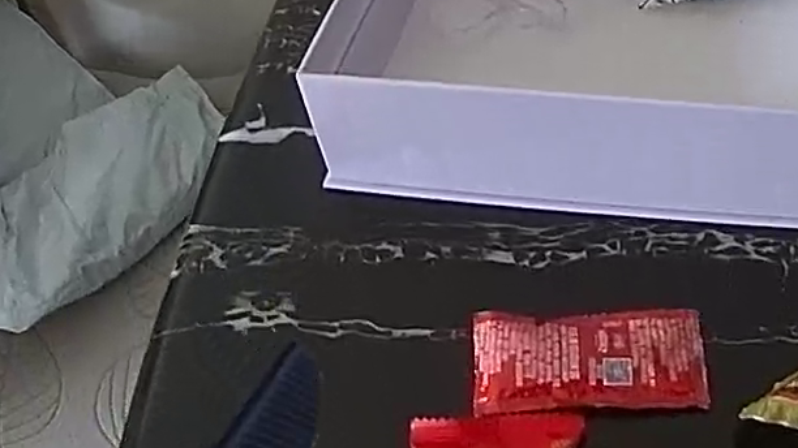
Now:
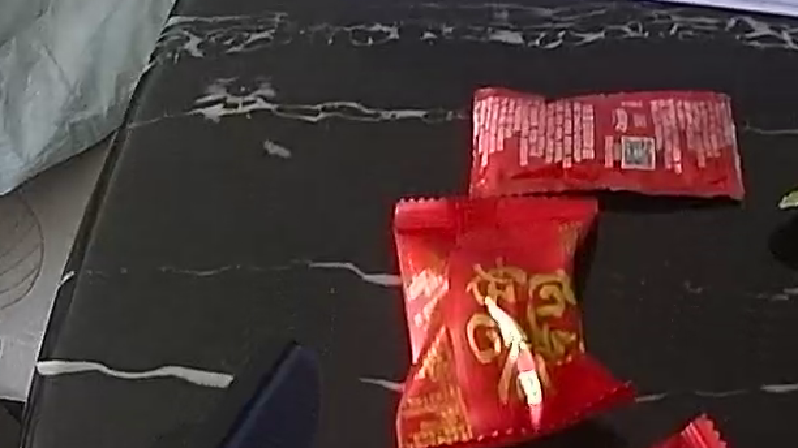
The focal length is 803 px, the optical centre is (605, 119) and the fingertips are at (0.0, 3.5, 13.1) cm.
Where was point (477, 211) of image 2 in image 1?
[482, 428]
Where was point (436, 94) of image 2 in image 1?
[439, 313]
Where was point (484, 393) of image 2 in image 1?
out of view
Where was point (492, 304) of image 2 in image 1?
out of view
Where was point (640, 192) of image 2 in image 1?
[620, 406]
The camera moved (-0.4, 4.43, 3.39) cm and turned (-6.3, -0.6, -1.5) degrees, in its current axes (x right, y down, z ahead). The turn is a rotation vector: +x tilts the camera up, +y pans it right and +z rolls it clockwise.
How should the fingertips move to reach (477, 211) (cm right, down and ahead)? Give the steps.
Match in image 1: (482, 428)
Lens distortion: too large to triangulate
Depth ≈ 20.9 cm
Right of the camera = (x - centre x) · depth / focal length = (477 - 605) · 20.9 / 803 = -3.3 cm
Down from the camera = (y - centre y) · depth / focal length = (211 - 119) · 20.9 / 803 = 2.4 cm
From the fingertips = (right, down, depth) - fingertips = (-3.3, 2.4, 20.9) - (0.0, 3.5, 13.1) = (-3.3, -1.1, 7.8) cm
Between the fingers? no
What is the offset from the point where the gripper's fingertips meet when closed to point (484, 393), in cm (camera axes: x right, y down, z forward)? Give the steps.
Match in image 1: out of view, so can't triangulate
Depth ≈ 16.4 cm
Right of the camera ≈ -2.6 cm
Down from the camera ≈ 5.9 cm
From the fingertips = (right, down, depth) - fingertips = (-2.6, 5.9, 16.4) - (0.0, 3.5, 13.1) = (-2.6, 2.4, 3.3) cm
Between the fingers? no
